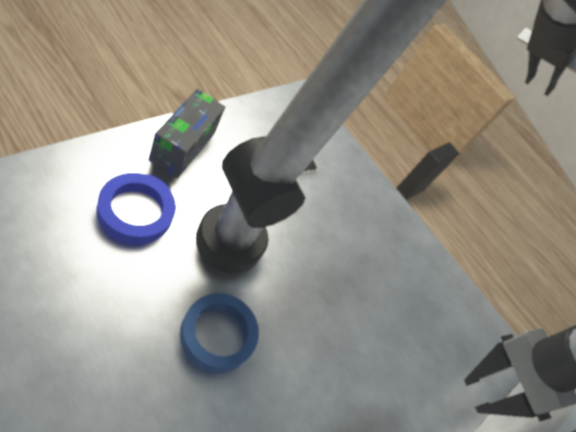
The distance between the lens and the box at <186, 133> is 83.3 cm.
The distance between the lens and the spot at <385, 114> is 257.2 cm.
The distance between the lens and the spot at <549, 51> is 72.4 cm.
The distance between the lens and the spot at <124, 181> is 80.1 cm.
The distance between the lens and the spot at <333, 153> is 104.0 cm.
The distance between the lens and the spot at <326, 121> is 58.8 cm.
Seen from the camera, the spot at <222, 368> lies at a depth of 70.3 cm.
